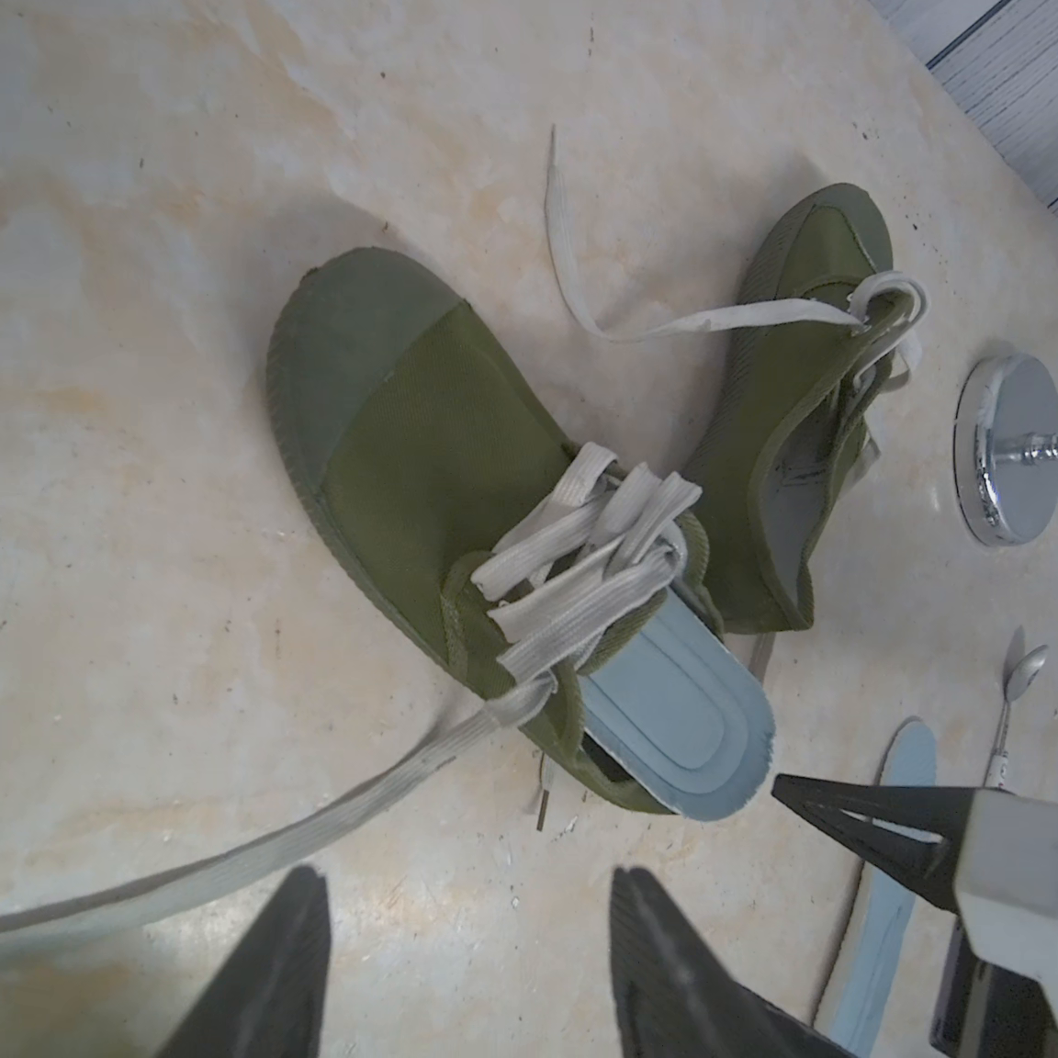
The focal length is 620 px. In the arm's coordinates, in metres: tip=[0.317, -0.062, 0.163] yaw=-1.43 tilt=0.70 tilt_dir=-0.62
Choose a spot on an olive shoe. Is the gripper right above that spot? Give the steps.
Olive shoe: at (410, 433)
Spot straight below the gripper: (242, 693)
Gap right in the picture ≈ 0.045 m
Gap up in the picture ≈ 0.085 m
Picture right, in the arm's axes = (cos(yaw), sin(yaw)) = (cos(-1.43), sin(-1.43)) = (0.140, -0.990)
Picture up, in the arm's axes = (-sin(yaw), cos(yaw)) = (0.990, 0.140)
Move = gap right · picture right + gap up · picture up = 0.045 · (0.140, -0.990) + 0.085 · (0.990, 0.140) = (0.090, -0.033) m
Target = tip + move = (0.317, -0.062) + (0.090, -0.033) = (0.407, -0.095) m
Length of the move = √(0.090² + (-0.033)²) = 0.096 m
Lined up (within 0.02 m)? 0.096 ≥ 0.02, so no
